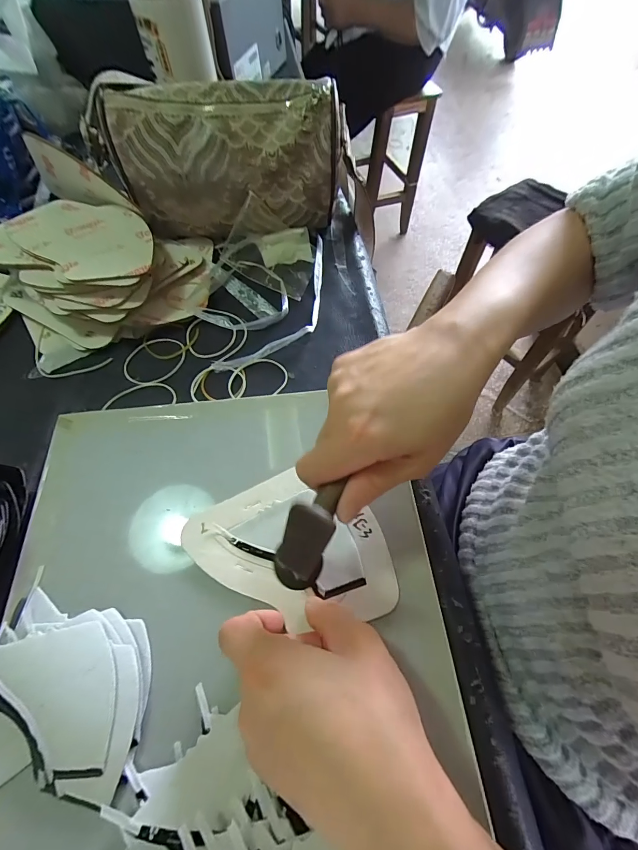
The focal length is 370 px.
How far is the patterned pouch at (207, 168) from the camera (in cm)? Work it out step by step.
Edges: (109, 147), (343, 138)
Actual size ≈ 25.6 cm
Apparent size = √((343 − 109)² + (147 − 138)²) = 234 px
Depth = focal length × actual size ÷ apparent size = 370 × 25.6 ÷ 234 = 40.5 cm
